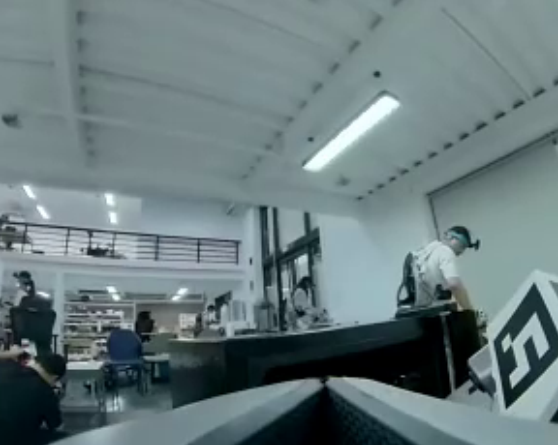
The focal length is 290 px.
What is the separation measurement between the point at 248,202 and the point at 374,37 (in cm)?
248.9

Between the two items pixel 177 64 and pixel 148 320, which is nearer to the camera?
pixel 177 64

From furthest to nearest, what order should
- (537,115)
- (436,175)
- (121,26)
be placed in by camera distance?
(436,175) → (537,115) → (121,26)

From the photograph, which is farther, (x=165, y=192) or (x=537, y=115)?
(x=165, y=192)

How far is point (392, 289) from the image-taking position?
3.782m

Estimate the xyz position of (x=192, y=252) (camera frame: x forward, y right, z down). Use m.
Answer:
(4.748, -1.409, 0.483)

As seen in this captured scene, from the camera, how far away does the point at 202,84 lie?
7.349ft

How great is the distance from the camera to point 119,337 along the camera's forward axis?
133.28 inches

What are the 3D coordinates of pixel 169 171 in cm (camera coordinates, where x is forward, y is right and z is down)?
(340.2, -129.4, -60.3)

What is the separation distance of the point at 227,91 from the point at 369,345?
241.1 cm

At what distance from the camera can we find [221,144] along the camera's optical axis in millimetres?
2835

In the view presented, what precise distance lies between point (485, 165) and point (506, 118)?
58.1 centimetres

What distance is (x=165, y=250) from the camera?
15.174 feet

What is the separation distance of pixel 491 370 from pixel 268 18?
2.124 metres

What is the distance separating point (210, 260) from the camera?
189.76 inches

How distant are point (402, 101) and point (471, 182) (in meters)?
1.484

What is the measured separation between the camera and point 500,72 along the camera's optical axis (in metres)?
1.962

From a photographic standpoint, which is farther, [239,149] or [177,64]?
[239,149]

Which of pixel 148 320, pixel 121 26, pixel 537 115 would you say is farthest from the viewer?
pixel 148 320

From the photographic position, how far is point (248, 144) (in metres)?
3.065

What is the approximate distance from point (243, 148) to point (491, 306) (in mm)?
3249

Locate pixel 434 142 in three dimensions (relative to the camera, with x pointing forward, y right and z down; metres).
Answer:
(3.038, 1.790, -0.961)

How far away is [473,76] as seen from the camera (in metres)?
2.056
